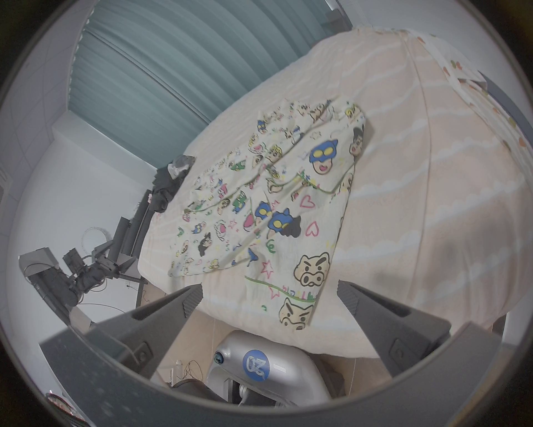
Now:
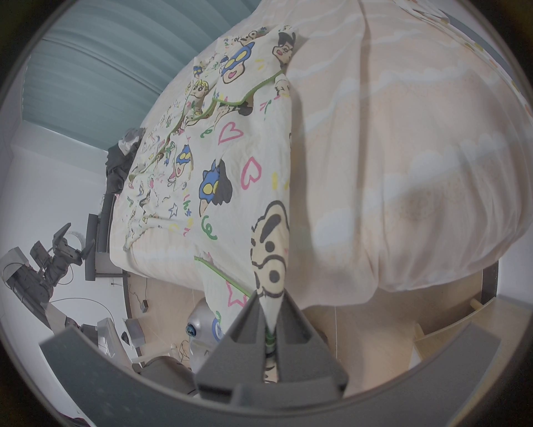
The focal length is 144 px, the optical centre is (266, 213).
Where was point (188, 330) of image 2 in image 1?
[216, 357]
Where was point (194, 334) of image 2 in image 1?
[221, 361]
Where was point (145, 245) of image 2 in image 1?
[205, 285]
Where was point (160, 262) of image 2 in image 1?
[226, 307]
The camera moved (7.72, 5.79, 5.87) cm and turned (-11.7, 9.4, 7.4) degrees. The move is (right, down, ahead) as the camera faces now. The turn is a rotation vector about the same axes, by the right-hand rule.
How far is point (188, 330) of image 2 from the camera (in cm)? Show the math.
Same point in image 1: (216, 357)
Lens distortion: too large to triangulate
Depth: about 34.4 cm
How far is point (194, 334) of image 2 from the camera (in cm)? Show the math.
Same point in image 1: (221, 361)
Lens distortion: too large to triangulate
Depth: about 33.8 cm
